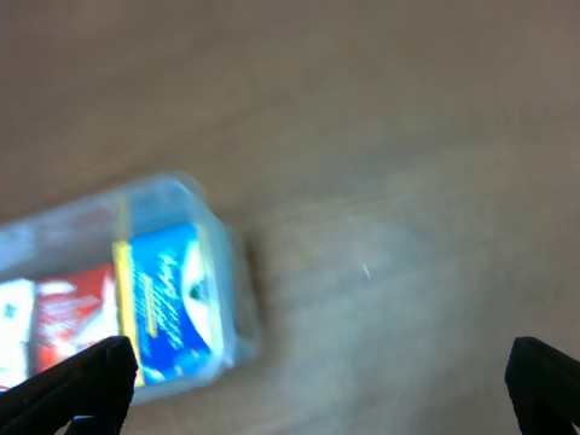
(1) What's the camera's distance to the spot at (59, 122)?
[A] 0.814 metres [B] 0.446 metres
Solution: B
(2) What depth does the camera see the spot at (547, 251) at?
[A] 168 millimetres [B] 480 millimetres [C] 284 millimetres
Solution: C
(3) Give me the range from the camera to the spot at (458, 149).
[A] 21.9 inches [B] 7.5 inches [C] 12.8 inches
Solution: C
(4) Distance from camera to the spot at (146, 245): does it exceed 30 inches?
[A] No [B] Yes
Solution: A
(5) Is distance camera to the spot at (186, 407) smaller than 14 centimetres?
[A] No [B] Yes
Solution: A
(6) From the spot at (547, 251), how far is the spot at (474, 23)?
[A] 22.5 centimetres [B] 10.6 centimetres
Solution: A
